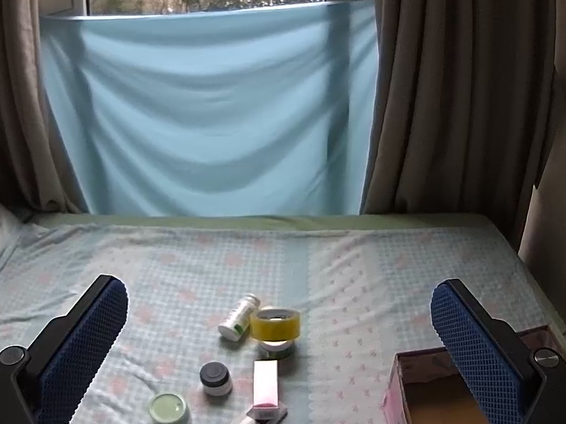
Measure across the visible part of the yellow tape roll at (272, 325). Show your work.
Physical size ~ 9.2 cm
Edges: (250, 324), (300, 324)
Size in the image = 300 - 250 = 50 px
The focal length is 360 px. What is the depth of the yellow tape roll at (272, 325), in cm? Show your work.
Distance from the camera = focal length * physical size / size in the image = 360 * 9.2 / 50 = 66.2 cm
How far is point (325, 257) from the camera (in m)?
0.915
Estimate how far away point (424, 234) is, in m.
0.958
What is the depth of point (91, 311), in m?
0.092
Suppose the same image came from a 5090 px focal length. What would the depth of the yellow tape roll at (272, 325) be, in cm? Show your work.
Distance from the camera = focal length * physical size / size in the image = 5090 * 9.2 / 50 = 936.6 cm
